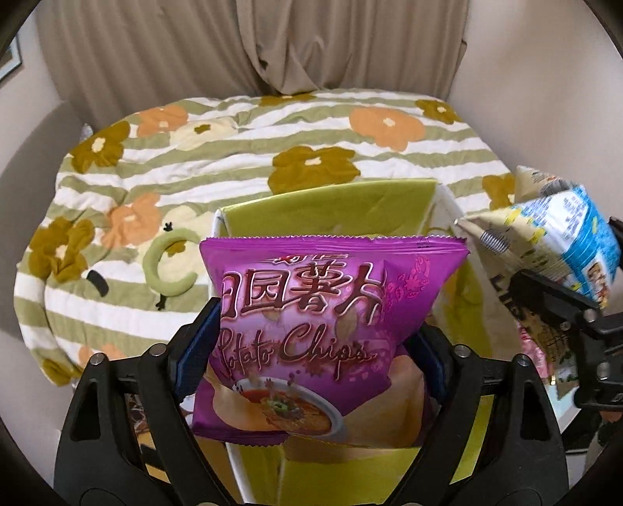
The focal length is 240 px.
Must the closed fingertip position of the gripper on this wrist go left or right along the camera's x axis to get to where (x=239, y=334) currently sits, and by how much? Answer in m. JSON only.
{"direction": "left", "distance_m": 0.023}

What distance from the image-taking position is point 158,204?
24.81 inches

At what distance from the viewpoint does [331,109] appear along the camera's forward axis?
0.806 meters

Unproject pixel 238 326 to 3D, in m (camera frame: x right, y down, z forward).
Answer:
(-0.024, 0.030, 0.074)

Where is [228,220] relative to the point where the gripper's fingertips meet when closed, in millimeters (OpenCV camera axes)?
(-79, -52, 94)

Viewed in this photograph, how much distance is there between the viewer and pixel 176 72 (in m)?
0.809

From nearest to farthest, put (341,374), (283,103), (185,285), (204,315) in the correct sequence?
1. (341,374)
2. (204,315)
3. (185,285)
4. (283,103)

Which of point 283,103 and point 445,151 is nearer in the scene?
point 445,151

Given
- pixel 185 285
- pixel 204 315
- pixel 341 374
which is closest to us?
pixel 341 374

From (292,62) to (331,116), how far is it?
0.350 metres

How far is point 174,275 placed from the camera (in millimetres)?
512

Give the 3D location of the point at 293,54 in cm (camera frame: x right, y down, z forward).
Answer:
(-7.5, -78.9, 80.2)

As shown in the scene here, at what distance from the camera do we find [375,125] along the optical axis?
779mm

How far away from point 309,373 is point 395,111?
100.1 centimetres

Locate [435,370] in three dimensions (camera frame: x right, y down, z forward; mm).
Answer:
(40, 42, 61)

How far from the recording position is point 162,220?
60.0 centimetres

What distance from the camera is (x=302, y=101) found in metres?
0.867

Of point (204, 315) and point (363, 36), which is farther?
point (363, 36)

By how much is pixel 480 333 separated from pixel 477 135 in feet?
3.238

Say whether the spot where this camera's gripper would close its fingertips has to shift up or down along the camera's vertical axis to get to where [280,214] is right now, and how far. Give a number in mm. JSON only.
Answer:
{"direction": "up", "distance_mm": 59}

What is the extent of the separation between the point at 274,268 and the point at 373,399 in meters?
0.057

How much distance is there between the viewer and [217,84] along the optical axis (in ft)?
3.085

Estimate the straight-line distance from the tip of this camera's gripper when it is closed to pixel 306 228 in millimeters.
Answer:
141

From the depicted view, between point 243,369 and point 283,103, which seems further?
point 283,103

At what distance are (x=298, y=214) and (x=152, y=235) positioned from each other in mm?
542

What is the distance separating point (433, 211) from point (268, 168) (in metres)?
0.544

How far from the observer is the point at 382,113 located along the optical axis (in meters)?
0.805
